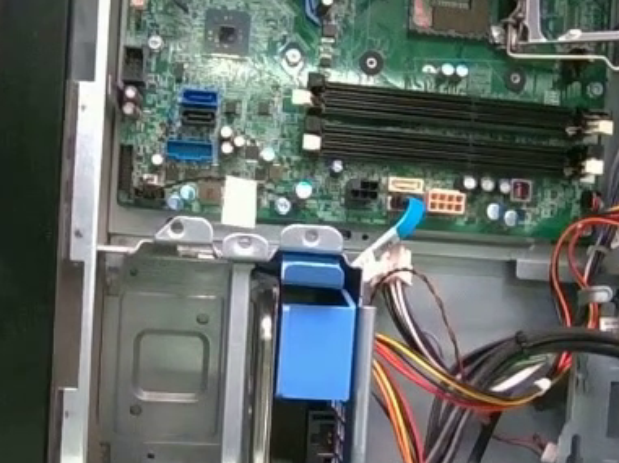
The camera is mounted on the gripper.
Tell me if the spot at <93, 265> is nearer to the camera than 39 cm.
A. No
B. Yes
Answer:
B. Yes
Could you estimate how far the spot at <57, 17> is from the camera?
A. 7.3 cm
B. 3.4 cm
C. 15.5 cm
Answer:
C. 15.5 cm
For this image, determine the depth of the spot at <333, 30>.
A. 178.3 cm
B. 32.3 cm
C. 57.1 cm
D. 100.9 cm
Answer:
B. 32.3 cm
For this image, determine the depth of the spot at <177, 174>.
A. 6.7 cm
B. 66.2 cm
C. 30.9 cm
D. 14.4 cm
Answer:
C. 30.9 cm
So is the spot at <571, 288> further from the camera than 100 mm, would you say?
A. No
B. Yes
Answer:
B. Yes
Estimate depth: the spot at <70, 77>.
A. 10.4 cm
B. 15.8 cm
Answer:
B. 15.8 cm
